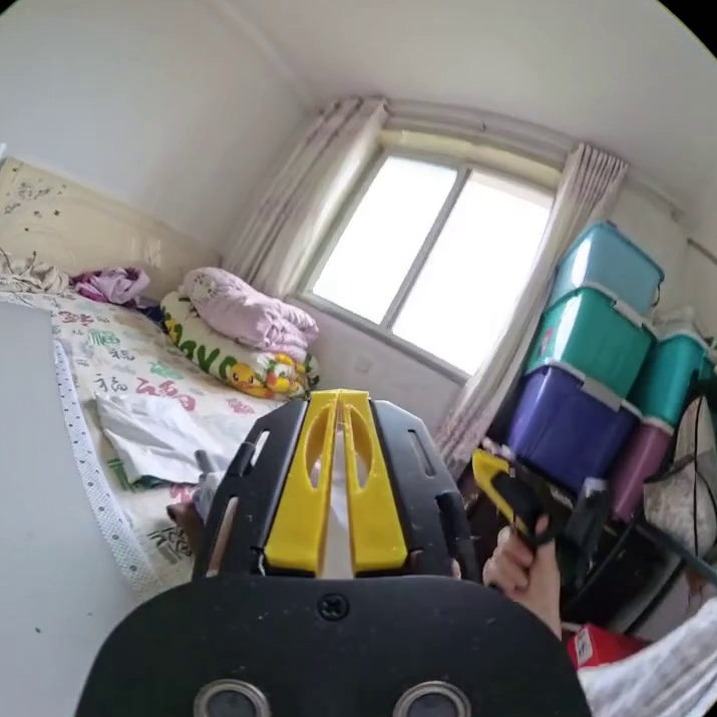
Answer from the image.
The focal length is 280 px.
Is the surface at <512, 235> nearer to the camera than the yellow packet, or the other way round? Not found.
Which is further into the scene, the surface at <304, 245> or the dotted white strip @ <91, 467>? surface at <304, 245>
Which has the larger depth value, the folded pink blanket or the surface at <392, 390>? surface at <392, 390>
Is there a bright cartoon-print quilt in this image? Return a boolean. True
